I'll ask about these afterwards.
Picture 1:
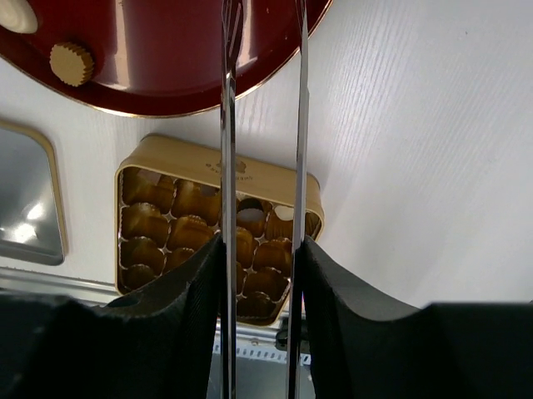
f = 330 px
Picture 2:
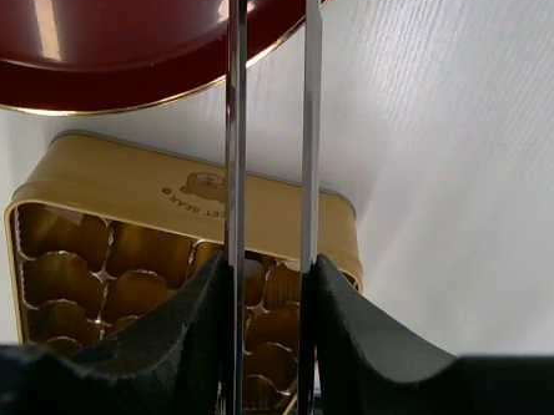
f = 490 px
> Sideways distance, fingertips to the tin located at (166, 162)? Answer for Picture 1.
Left 8.1cm
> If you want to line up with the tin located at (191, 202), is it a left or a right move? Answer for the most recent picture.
Left
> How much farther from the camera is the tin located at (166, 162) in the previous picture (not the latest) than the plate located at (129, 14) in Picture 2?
5.2cm
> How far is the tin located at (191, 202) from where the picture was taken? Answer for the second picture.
24.6cm
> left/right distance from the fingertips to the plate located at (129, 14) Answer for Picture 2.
Left 6.5cm
